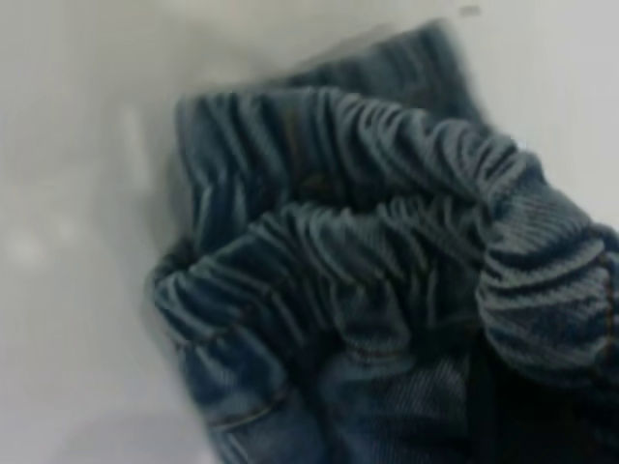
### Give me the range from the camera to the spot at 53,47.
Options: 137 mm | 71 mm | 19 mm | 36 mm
137 mm

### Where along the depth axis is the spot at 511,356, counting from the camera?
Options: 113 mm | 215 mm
113 mm

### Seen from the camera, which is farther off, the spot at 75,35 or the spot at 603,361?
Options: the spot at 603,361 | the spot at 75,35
the spot at 75,35

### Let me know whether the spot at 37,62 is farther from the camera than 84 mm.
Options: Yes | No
Yes

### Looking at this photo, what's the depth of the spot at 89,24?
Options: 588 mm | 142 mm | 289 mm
142 mm

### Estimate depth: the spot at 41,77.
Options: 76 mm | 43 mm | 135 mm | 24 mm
135 mm

